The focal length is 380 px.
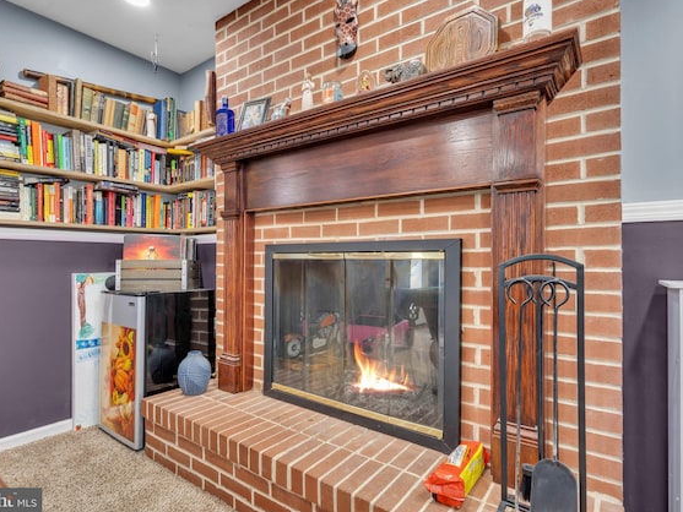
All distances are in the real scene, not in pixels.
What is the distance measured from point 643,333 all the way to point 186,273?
2.36 metres

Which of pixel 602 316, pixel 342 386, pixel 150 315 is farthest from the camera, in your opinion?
pixel 150 315

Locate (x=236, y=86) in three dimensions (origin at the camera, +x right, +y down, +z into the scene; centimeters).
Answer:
(-63, -102, 225)

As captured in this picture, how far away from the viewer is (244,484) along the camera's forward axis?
1.57 m

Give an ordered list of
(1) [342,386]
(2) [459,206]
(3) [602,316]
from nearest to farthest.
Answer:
(3) [602,316]
(2) [459,206]
(1) [342,386]

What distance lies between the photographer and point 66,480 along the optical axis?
186cm

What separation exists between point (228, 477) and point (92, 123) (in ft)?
7.54

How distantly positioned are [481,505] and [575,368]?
20.5 inches

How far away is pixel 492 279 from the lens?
1267mm

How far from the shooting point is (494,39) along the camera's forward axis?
128 cm

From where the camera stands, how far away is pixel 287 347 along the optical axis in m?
1.96

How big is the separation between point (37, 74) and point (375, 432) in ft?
9.37

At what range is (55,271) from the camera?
2.44 meters

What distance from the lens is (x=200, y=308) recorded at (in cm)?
243

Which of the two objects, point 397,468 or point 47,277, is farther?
point 47,277

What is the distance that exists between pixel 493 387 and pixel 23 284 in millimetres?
2676

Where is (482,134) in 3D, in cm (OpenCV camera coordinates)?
(49, -42, 128)

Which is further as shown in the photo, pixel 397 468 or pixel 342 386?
pixel 342 386

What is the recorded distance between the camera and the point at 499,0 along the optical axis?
134 cm

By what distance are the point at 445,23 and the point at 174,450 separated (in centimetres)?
225

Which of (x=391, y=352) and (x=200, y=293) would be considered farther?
(x=200, y=293)

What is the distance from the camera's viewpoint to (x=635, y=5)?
4.00 ft

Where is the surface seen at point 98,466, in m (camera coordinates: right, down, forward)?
(-1.26, 1.10, 1.99)
